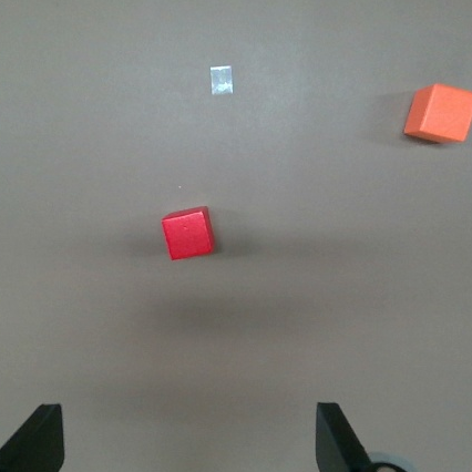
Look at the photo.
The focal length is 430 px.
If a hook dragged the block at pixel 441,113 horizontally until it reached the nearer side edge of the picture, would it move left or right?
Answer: Right
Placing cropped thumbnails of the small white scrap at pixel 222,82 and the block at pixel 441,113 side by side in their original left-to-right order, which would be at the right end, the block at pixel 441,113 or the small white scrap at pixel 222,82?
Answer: The block
